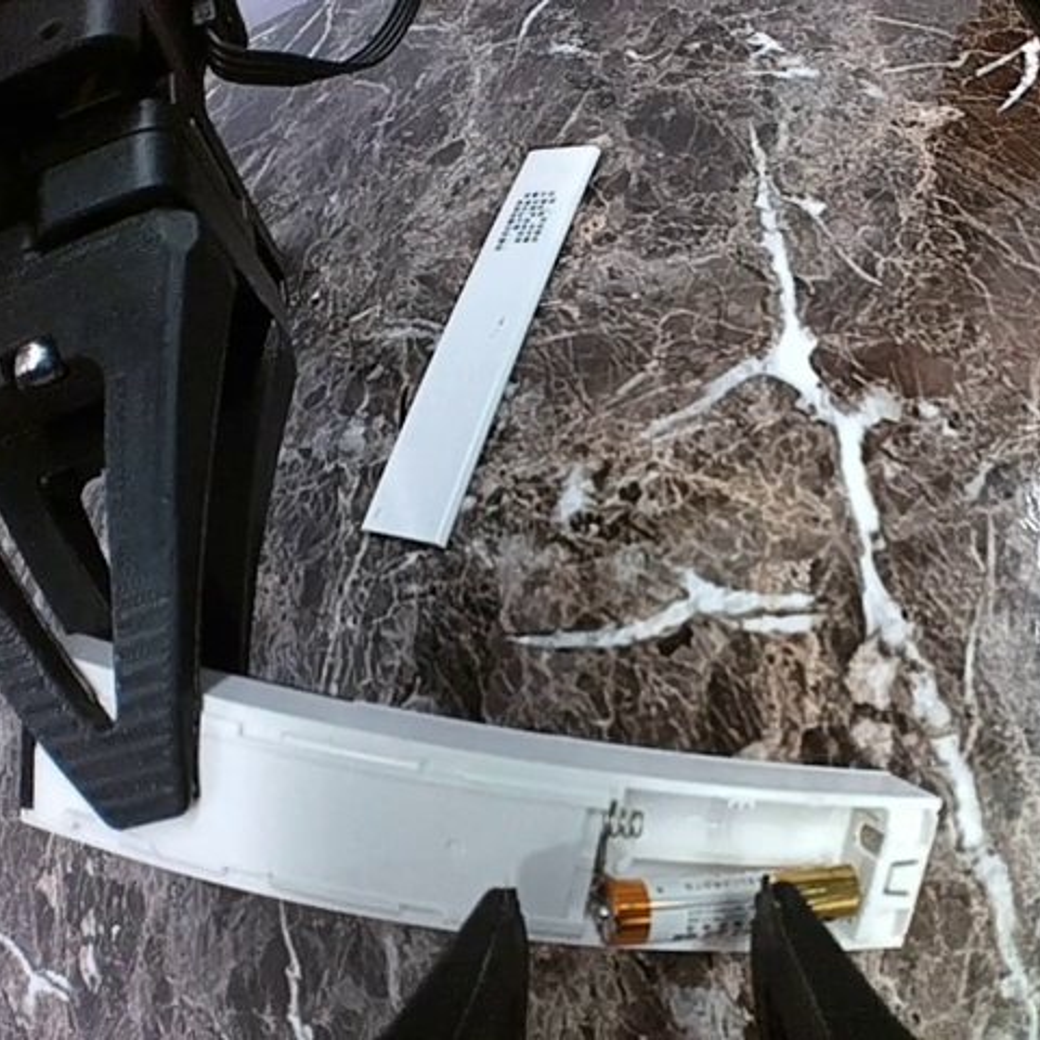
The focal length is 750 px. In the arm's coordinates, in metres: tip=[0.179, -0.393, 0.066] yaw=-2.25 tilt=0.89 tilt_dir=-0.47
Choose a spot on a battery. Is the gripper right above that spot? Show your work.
Battery: pixel (687, 908)
Going straight down, the gripper lands at: (651, 913)
Error right in the image ~ 0.005 m
Error up in the image ~ 0.000 m
Image right, in the arm's axes = (cos(yaw), sin(yaw)) = (cos(-2.25), sin(-2.25)) = (-0.628, -0.778)
Image up, in the arm's axes = (-sin(yaw), cos(yaw)) = (0.778, -0.628)
Move = error right * image right + error up * image up = 0.005 * (-0.628, -0.778) + 0.000 * (0.778, -0.628) = (-0.003, -0.004) m
Goal = tip + move = (0.179, -0.393) + (-0.003, -0.004) = (0.176, -0.397) m
Length of the move = sqrt((-0.003)**2 + (-0.004)**2) = 0.005 m
Lined up (within 0.02 m)? 0.005 < 0.02, so yes
